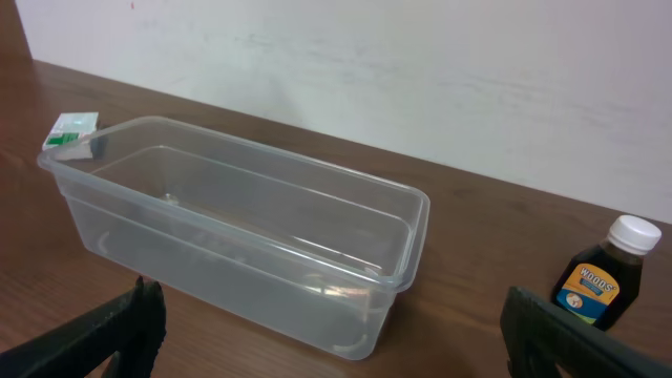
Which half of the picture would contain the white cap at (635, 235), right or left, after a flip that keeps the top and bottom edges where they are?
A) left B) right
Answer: A
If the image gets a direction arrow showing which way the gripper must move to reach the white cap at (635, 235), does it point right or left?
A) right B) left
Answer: A
